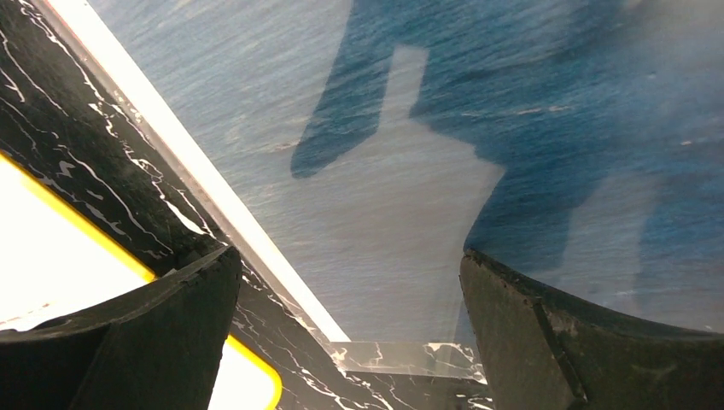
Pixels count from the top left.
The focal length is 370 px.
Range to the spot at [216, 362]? 12.1cm.
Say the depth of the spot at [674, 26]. 8.4cm.
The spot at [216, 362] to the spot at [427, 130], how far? 10.3cm.
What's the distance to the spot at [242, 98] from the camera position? 13.6cm.
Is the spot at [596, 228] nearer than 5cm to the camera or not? No.
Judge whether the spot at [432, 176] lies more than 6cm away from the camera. Yes.
